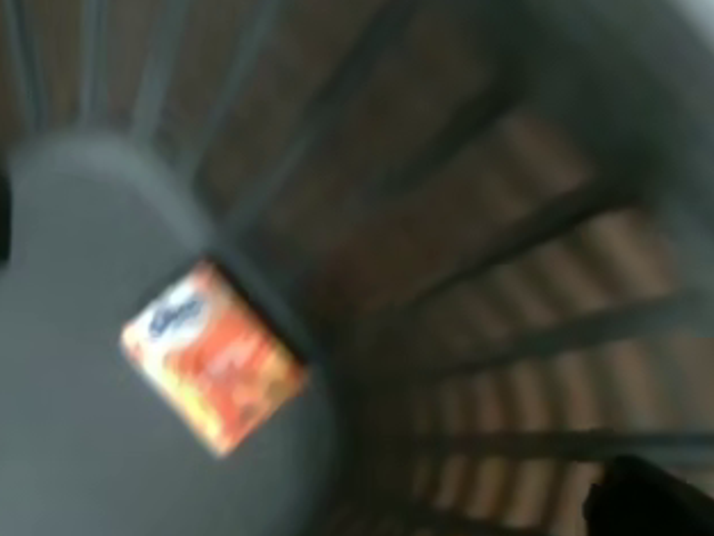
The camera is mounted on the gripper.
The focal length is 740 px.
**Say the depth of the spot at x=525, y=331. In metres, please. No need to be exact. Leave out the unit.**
0.25

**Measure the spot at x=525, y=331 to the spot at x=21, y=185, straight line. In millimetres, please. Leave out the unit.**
242

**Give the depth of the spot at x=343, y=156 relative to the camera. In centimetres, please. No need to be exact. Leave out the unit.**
25

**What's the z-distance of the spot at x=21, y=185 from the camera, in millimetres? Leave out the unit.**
340

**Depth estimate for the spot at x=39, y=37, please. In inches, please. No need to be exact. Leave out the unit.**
10

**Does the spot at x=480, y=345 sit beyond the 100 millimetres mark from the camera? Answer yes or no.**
yes

